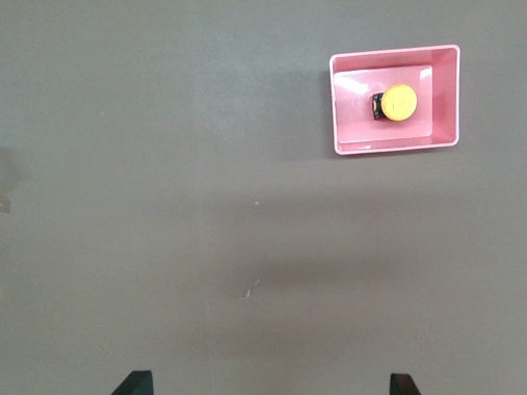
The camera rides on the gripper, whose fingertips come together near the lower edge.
You point straight at the yellow button after moving 121 millimetres to the right and 179 millimetres up.
The sideways correction needed to align the end effector with the pink bin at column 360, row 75 is 88 millimetres to the right.
In image space, the end effector points at the pink bin after moving up.
Ignoring sideways offset, the pink bin is ahead of the fingertips along the approach axis by 375 millimetres.
